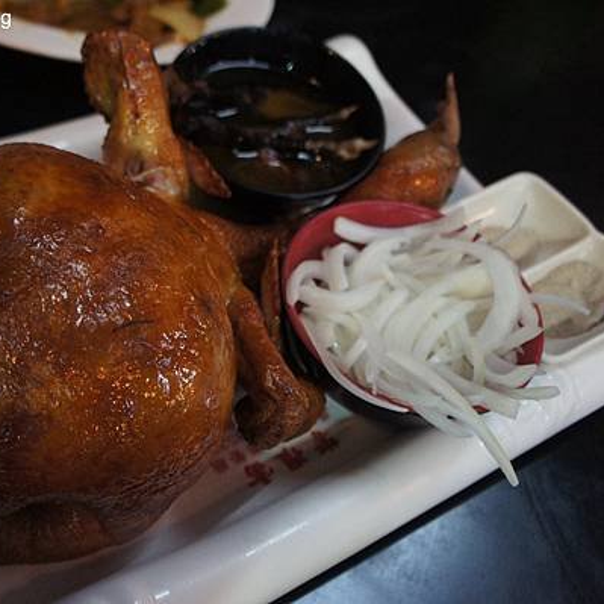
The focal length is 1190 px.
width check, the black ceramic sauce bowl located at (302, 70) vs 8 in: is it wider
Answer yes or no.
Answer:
No.
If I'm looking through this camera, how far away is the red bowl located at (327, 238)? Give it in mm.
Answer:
About 521 mm.
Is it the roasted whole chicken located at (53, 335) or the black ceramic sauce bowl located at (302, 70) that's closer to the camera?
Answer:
The roasted whole chicken is closer.
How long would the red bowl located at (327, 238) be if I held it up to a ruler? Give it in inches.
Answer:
Estimated 4.7 in.
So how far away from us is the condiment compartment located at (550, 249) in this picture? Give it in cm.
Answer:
Around 55.5 cm.
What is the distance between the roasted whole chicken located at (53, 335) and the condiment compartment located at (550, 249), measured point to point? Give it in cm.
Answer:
About 26.9 cm, straight-line.
